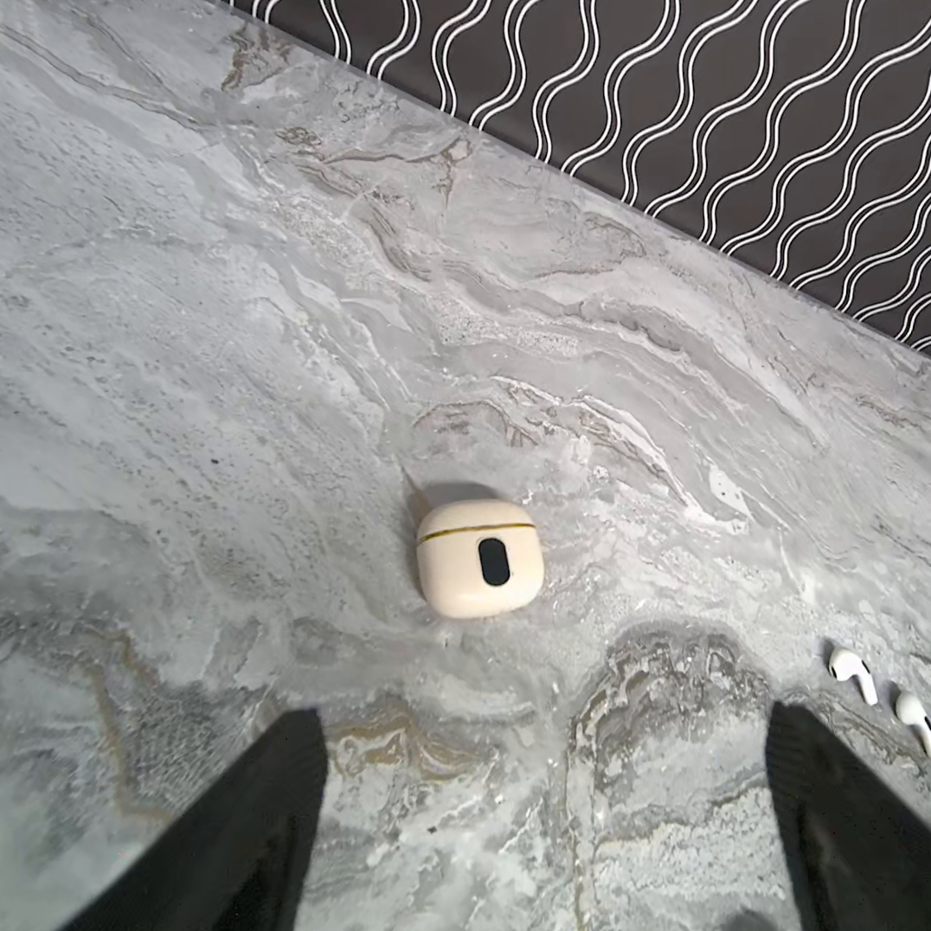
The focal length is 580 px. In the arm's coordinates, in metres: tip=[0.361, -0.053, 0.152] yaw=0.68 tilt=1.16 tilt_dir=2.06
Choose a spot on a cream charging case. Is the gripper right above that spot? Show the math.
Cream charging case: pixel (475, 541)
Spot straight below the gripper: (371, 823)
Error right in the picture: about 0.021 m
Error up in the picture: about 0.090 m
Picture right, in the arm's axes = (cos(yaw), sin(yaw)) = (cos(0.68), sin(0.68)) = (0.778, 0.629)
Picture up, in the arm's axes = (-sin(yaw), cos(yaw)) = (-0.629, 0.778)
Move = error right * picture right + error up * picture up = 0.021 * (0.778, 0.629) + 0.090 * (-0.629, 0.778) = (-0.040, 0.083) m
Goal = tip + move = (0.361, -0.053) + (-0.040, 0.083) = (0.321, 0.030) m
Distance to move = sqrt((-0.040)^2 + 0.083^2) = 0.092 m
Lined up (within 0.02 m)? 0.092 >= 0.02, so no
